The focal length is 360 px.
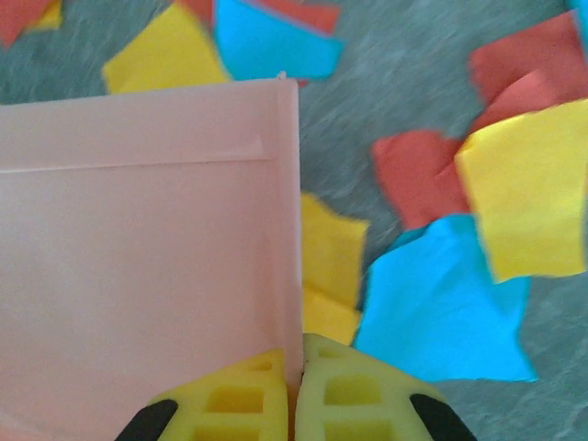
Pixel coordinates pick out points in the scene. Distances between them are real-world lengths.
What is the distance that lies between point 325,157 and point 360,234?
36 mm

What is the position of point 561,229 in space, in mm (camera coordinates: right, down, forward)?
(109, 3, 143)

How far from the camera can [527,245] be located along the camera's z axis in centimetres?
14.6

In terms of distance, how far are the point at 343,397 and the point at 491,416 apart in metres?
0.136

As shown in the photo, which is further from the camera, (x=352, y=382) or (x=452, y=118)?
(x=452, y=118)

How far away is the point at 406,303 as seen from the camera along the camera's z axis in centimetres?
15.7

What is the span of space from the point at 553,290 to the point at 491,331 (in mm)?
30

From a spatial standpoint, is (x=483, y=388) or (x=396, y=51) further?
(x=483, y=388)

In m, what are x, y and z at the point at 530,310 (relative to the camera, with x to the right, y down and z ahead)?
(0.102, 0.038, 0.152)

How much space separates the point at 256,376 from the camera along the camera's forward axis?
71 millimetres

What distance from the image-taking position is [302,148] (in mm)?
151

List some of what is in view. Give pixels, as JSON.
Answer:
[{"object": "plastic dustpan", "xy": [138, 257]}]

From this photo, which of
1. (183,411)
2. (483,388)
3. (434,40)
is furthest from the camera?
(483,388)

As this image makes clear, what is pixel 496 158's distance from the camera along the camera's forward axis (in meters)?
0.141

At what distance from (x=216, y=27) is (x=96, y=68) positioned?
0.056 meters

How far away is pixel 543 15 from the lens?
13.2 cm

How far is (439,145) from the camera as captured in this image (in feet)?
0.473

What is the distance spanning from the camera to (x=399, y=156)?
147mm
